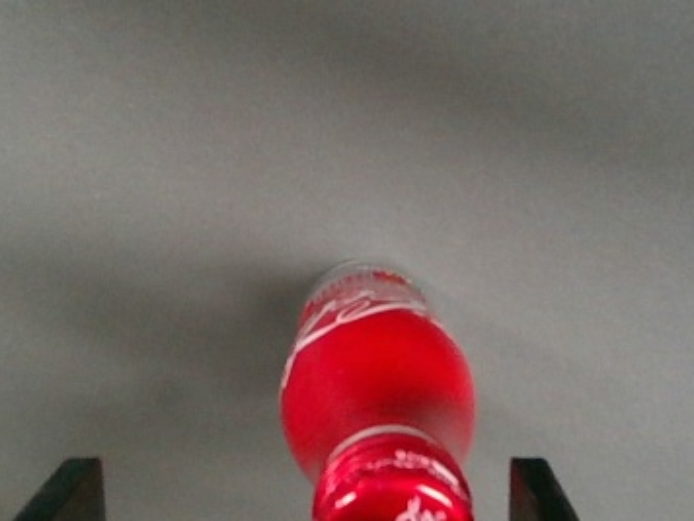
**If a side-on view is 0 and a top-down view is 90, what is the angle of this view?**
roughly 83°

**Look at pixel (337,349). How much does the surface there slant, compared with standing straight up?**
roughly 11°

